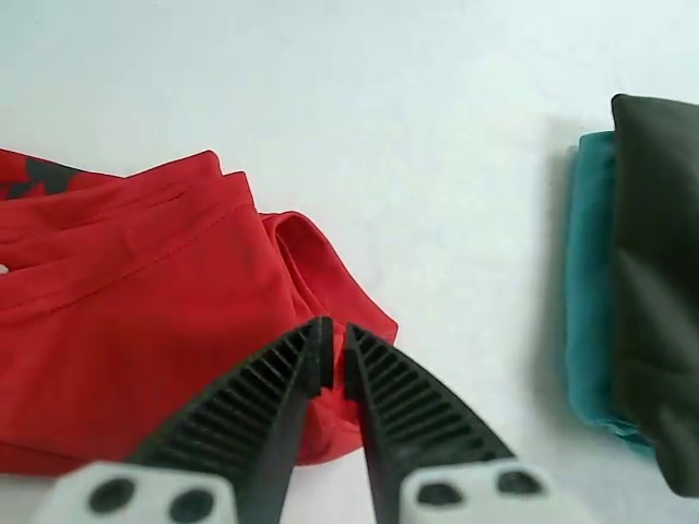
The scene depth at point x=184, y=242 is 0.17m.
Measured point to point, the red shirt at x=132, y=307 and the dark green shirt at x=661, y=274 are 0.17m apart.
Measured from the camera, the red shirt at x=132, y=307 is 0.16m away.
A straight line from the teal shirt at x=590, y=284 to point x=184, y=242 would be 0.15m long.
